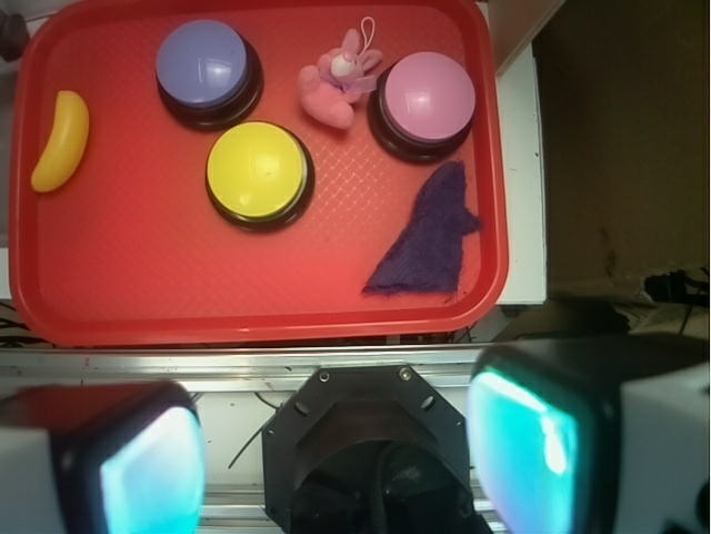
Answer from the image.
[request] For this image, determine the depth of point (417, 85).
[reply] 26.9cm.
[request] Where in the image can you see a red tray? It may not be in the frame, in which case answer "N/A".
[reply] (134, 278)
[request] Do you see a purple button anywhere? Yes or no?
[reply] Yes.
